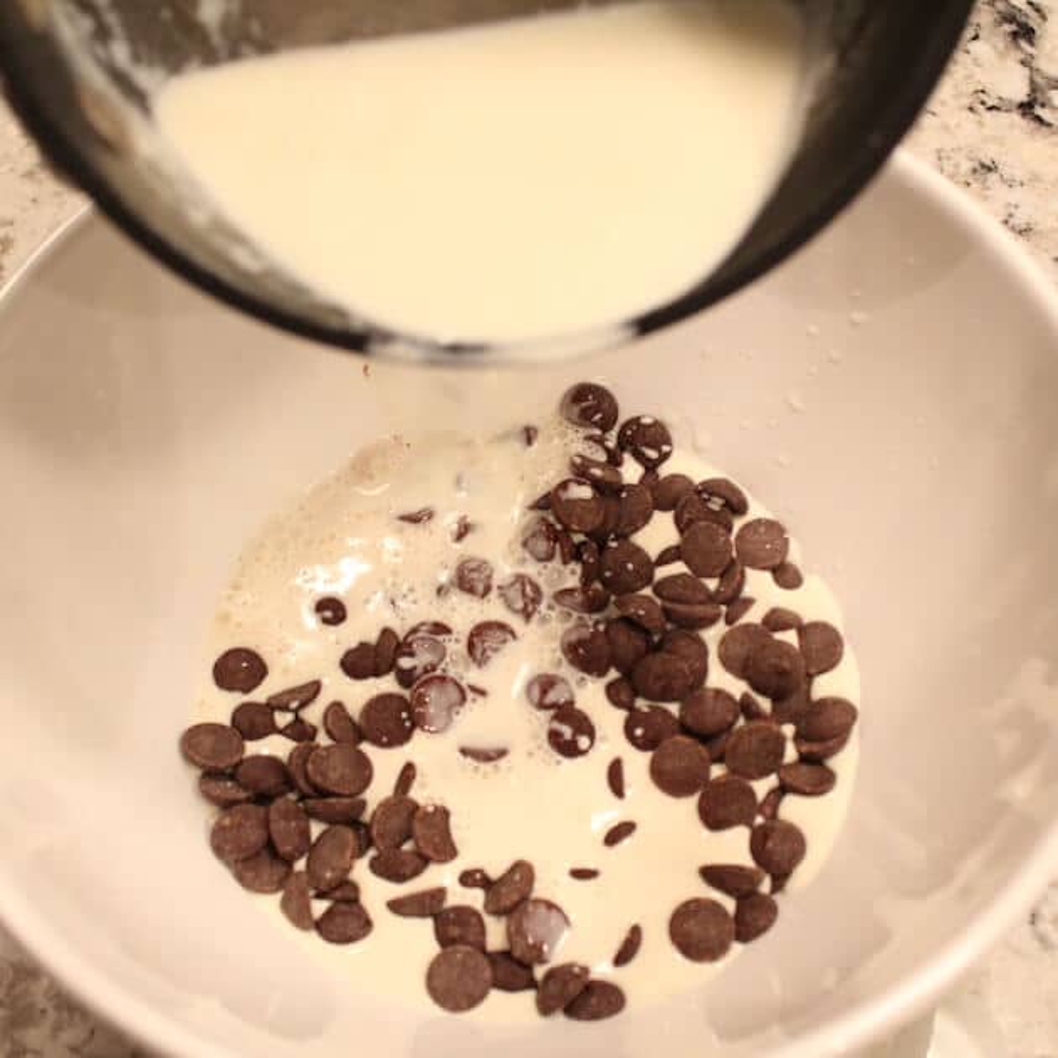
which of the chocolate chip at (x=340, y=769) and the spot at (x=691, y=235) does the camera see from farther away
The chocolate chip at (x=340, y=769).
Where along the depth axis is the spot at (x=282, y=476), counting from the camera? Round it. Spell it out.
Forty-four centimetres.
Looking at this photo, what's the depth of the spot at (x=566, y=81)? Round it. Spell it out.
Thirty-three centimetres.
